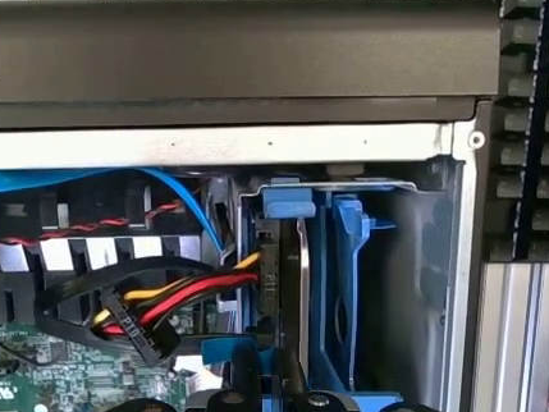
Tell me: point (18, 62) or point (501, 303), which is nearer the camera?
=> point (18, 62)
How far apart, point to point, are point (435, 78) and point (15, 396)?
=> approx. 30.7 cm
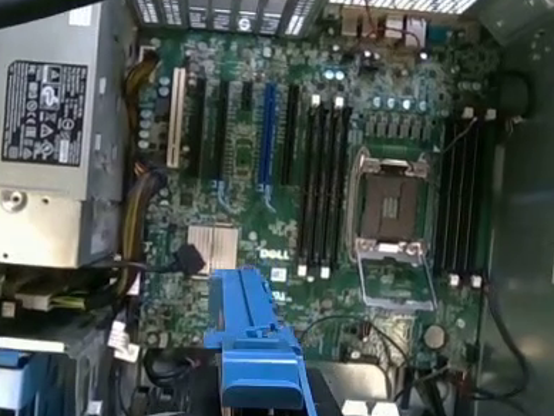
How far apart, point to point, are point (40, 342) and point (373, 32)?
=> approx. 37.4 cm
